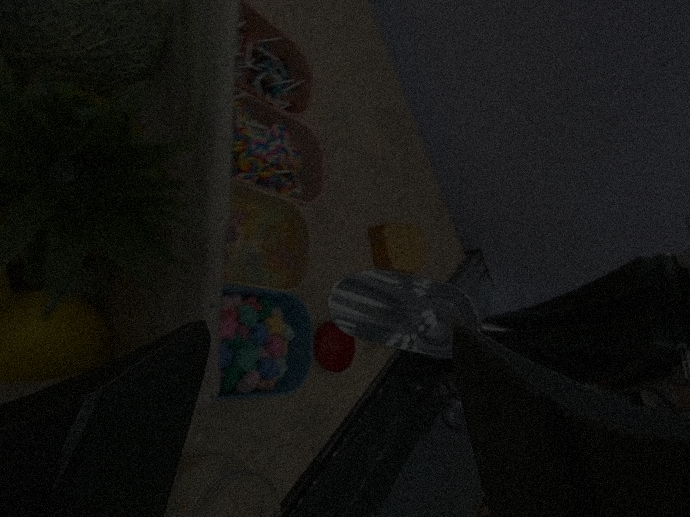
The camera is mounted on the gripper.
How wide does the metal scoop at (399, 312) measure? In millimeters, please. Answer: 56 millimetres.
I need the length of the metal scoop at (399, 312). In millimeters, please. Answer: 114 millimetres.
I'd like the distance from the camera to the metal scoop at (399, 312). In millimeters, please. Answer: 312 millimetres.
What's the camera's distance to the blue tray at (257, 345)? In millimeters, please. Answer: 417 millimetres.
